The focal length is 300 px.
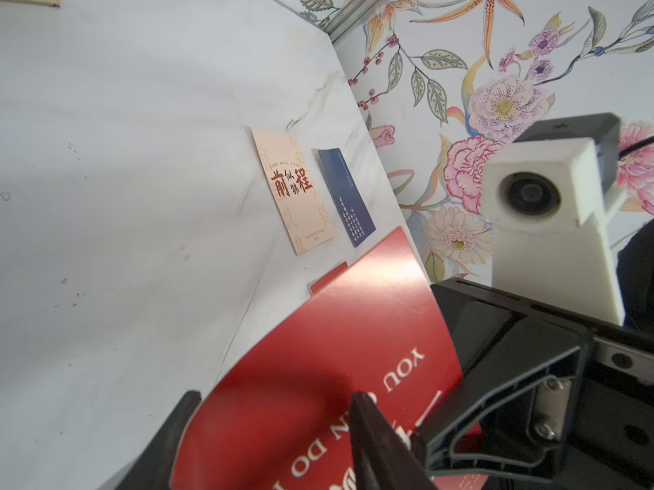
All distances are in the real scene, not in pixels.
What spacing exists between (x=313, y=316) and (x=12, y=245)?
17.1 cm

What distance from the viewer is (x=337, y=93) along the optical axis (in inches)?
23.12

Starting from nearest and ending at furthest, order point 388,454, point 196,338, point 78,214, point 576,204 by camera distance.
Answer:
point 388,454 → point 576,204 → point 78,214 → point 196,338

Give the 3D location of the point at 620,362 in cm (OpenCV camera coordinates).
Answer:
(11.1, 4.2, 13.3)

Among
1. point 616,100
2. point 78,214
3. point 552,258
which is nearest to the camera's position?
point 552,258

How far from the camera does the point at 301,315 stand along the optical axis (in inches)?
3.27

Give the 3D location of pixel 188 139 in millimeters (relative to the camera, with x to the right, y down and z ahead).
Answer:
(-126, -90, 253)

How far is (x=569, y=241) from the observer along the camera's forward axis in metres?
0.135

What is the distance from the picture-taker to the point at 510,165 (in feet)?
0.419

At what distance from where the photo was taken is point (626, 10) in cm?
52.1

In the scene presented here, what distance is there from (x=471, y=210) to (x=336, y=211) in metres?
0.373

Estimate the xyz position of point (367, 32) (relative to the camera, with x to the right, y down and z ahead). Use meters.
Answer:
(0.086, -0.450, 0.686)

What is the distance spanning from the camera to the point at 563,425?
134mm

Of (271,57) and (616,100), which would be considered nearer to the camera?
(271,57)

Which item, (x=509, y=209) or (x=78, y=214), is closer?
(x=509, y=209)

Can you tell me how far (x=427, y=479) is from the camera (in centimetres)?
6.7

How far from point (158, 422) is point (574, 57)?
29.54 inches

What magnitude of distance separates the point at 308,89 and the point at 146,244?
0.389m

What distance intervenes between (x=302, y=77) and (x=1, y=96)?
405 millimetres

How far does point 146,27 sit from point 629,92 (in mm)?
697

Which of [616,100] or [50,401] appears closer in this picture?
[50,401]

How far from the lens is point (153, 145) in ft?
0.726

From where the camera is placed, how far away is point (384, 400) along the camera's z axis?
0.325ft
